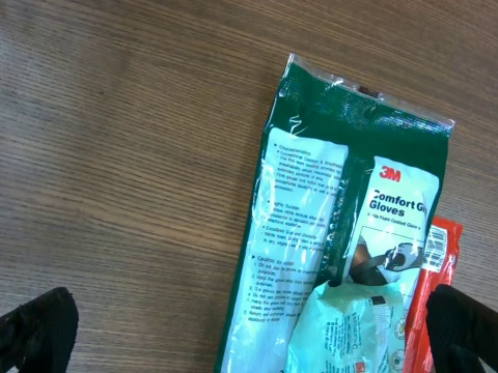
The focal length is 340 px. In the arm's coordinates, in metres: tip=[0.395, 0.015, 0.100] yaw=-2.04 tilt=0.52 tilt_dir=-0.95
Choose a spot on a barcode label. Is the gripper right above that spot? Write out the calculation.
Barcode label: at (437, 236)
Spot straight below the gripper: (204, 243)
Offset right in the picture ~ 0.164 m
Offset up in the picture ~ 0.000 m
Picture right, in the arm's axes = (cos(yaw), sin(yaw)) = (cos(-2.04), sin(-2.04)) = (-0.452, -0.892)
Picture up, in the arm's axes = (-sin(yaw), cos(yaw)) = (0.892, -0.452)
Move = offset right * picture right + offset up * picture up = 0.164 * (-0.452, -0.892) + 0.000 * (0.892, -0.452) = (-0.074, -0.146) m
Target = tip + move = (0.395, 0.015) + (-0.074, -0.146) = (0.321, -0.131) m
Distance to move = sqrt((-0.074)**2 + (-0.146)**2) = 0.164 m
Lined up (within 0.02 m)? 0.164 >= 0.02, so no
